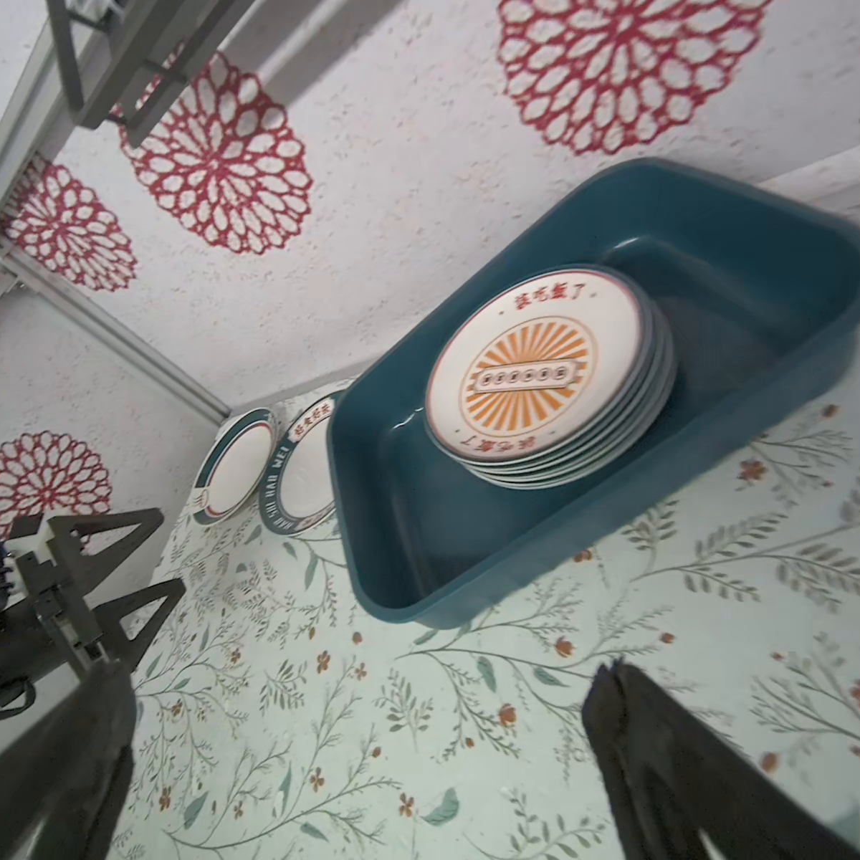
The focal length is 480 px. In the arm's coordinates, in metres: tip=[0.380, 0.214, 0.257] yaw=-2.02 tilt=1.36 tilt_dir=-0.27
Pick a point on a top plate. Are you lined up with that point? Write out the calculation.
Top plate: pixel (537, 362)
Spot straight below the gripper: (703, 849)
Offset right in the picture ≈ 0.023 m (measured in the arm's xy plane; from this camera angle, the point appears left of the landing spot)
Offset up in the picture ≈ 0.270 m
Picture right, in the arm's axes = (cos(yaw), sin(yaw)) = (cos(-2.02), sin(-2.02)) = (-0.434, -0.901)
Picture up, in the arm's axes = (-sin(yaw), cos(yaw)) = (0.901, -0.434)
Move = offset right × picture right + offset up × picture up = 0.023 × (-0.434, -0.901) + 0.270 × (0.901, -0.434) = (0.233, -0.138) m
New position = tip + move = (0.380, 0.214) + (0.233, -0.138) = (0.613, 0.076) m
Length of the move = √(0.233² + (-0.138)²) = 0.271 m
Lined up (within 0.02 m)? 0.271 ≥ 0.02, so no
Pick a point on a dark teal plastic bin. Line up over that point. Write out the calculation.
Dark teal plastic bin: pixel (761, 276)
Spot straight below the gripper: (703, 849)
Offset right in the picture ≈ 0.171 m
Offset up in the picture ≈ 0.259 m
Picture right, in the arm's axes = (cos(yaw), sin(yaw)) = (cos(-2.02), sin(-2.02)) = (-0.434, -0.901)
Picture up, in the arm's axes = (-sin(yaw), cos(yaw)) = (0.901, -0.434)
Move = offset right × picture right + offset up × picture up = 0.171 × (-0.434, -0.901) + 0.259 × (0.901, -0.434) = (0.159, -0.266) m
New position = tip + move = (0.380, 0.214) + (0.159, -0.266) = (0.539, -0.052) m
Length of the move = √(0.159² + (-0.266)²) = 0.310 m
Lined up to begin with (within 0.02 m)? 0.310 ≥ 0.02, so no
